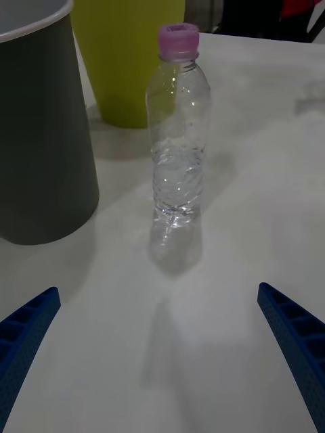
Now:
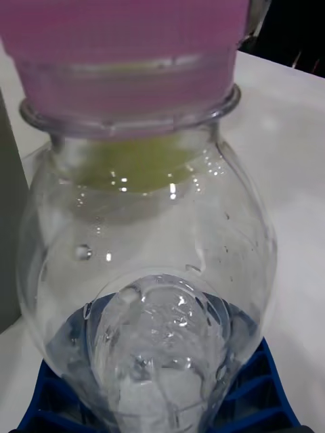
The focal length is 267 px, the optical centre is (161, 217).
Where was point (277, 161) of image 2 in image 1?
[252, 102]
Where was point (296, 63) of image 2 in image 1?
[261, 35]
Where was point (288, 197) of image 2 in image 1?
[263, 123]
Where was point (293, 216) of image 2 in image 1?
[269, 134]
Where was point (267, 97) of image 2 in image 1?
[237, 61]
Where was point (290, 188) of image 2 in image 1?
[264, 118]
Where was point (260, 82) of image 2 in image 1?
[229, 52]
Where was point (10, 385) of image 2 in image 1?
[96, 247]
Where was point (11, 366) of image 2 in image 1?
[94, 239]
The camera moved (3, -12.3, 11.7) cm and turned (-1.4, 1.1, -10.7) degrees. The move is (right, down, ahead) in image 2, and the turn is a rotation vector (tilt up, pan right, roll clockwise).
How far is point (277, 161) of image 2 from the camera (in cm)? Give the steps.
Same point in image 1: (252, 102)
Lens distortion: small
With the camera's turn undone = (252, 102) rotated by (1.4, -1.1, 10.7) degrees = (268, 114)
Disparity in y = 114 − 161 = -47 px
Pixels from centre = 114 − 217 = -103 px
Depth = (focal length × move down − pixels from centre × move ahead) / disparity = (267 × (-12.3) − (-103) × 11.7) / (-47) = (-3284.1 − (-1205.1)) / (-47) = -2079 / (-47) = 44.2 cm
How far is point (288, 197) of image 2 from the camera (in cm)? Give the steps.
Same point in image 1: (263, 123)
Lens distortion: small
With the camera's turn undone = (263, 123) rotated by (1.4, -1.1, 10.7) degrees = (274, 137)
Disparity in y = 137 − 197 = -60 px
Pixels from centre = 137 − 217 = -80 px
Depth = (focal length × move down − pixels from centre × move ahead) / disparity = (267 × (-12.3) − (-80) × 11.7) / (-60) = (-3284.1 − (-936)) / (-60) = -2348.1 / (-60) = 39.1 cm
